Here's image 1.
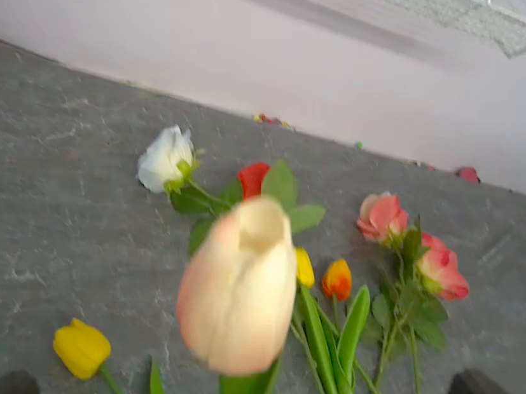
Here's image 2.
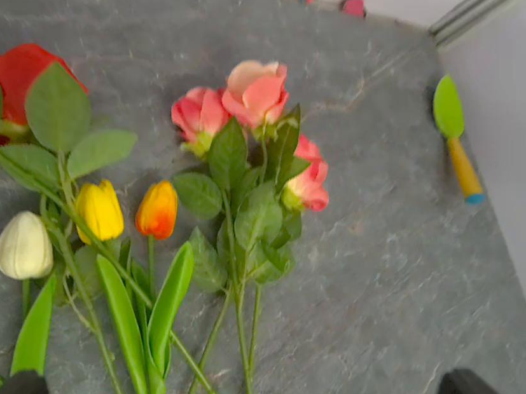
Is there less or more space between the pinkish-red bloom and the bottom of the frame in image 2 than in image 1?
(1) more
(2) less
1
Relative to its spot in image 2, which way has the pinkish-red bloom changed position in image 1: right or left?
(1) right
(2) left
1
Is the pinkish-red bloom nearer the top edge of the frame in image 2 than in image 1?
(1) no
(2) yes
2
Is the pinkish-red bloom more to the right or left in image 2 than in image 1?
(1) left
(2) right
1
